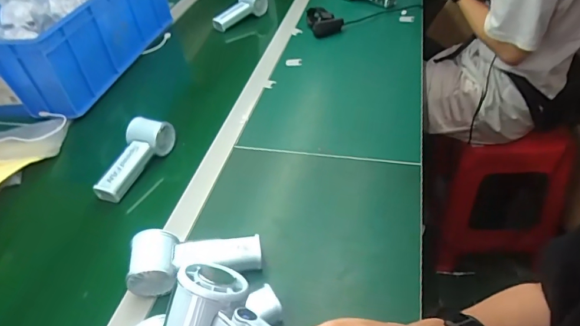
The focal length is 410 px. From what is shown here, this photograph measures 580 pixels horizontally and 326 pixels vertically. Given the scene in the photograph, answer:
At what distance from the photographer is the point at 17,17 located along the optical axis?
0.978 metres

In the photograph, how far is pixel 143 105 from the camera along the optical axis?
1075mm

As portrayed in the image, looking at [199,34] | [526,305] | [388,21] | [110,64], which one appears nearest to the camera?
[526,305]

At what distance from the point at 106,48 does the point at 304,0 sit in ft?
2.328

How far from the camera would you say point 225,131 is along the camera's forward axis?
733 millimetres

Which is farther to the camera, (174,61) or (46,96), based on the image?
(174,61)

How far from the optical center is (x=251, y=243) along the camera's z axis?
49.9 centimetres

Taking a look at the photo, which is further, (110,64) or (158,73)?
(158,73)

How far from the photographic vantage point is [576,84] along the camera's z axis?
1055 millimetres

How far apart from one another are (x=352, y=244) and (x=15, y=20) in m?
0.957

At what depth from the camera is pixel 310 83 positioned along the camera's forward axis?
1.007 m

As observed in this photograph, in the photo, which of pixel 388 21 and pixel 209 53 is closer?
pixel 388 21

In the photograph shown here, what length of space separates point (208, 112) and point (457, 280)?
957mm

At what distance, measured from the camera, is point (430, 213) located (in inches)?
49.89

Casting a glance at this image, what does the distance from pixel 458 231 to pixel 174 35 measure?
1001 millimetres

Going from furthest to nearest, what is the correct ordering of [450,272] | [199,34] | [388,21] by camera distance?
1. [450,272]
2. [199,34]
3. [388,21]

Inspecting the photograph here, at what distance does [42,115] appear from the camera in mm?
805

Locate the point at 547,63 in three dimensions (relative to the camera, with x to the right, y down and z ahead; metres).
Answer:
(0.574, -0.221, 0.909)

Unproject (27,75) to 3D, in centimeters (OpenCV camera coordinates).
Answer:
(-47.8, -16.0, 75.2)

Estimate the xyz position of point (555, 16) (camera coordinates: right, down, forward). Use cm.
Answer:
(52.0, -28.7, 79.8)

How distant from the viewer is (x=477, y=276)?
1305 millimetres

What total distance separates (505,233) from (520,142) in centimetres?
33.8

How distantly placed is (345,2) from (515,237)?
853mm
